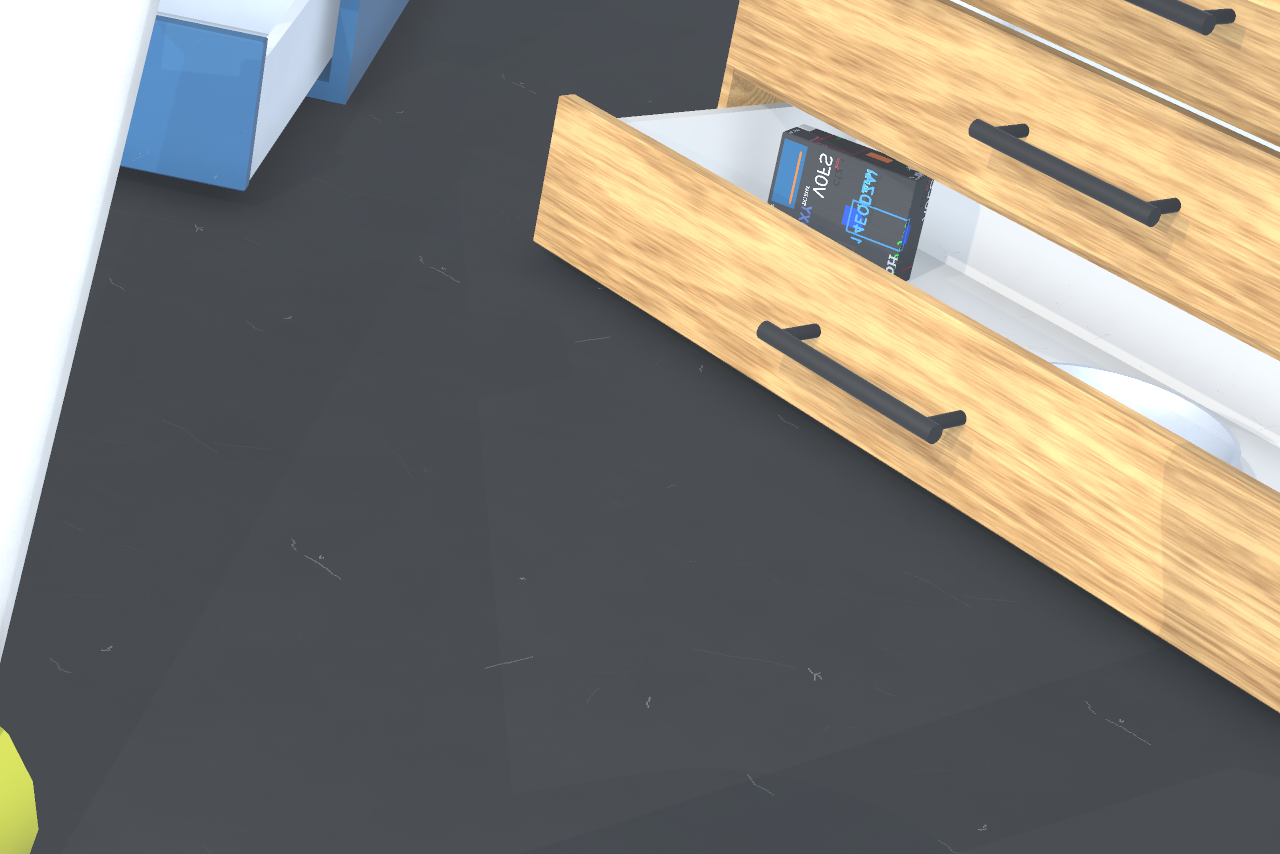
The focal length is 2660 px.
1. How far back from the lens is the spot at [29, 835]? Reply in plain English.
The camera is separated from the spot at [29, 835] by 78.9 centimeters.
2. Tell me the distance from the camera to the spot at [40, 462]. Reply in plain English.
The distance between the lens and the spot at [40, 462] is 70.2 centimeters.
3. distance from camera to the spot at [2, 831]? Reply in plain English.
The camera depth at the spot at [2, 831] is 77.6 centimeters.
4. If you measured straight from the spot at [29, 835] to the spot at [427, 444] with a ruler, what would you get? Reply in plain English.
distance from the spot at [29, 835] to the spot at [427, 444] is roughly 58.9 centimeters
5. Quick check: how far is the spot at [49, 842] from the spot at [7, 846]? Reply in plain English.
The actual distance between the spot at [49, 842] and the spot at [7, 846] is close to 22.4 centimeters.
